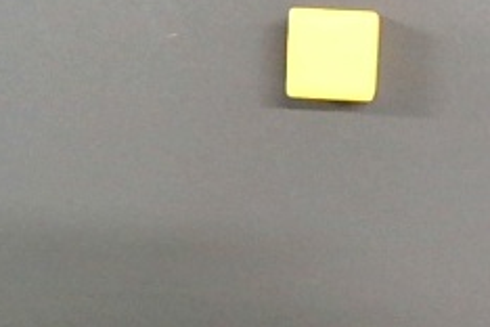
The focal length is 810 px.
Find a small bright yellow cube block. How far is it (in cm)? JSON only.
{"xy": [329, 42], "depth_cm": 46.3}
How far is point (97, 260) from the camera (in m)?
0.540
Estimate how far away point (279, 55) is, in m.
0.510
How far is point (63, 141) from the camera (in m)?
0.525
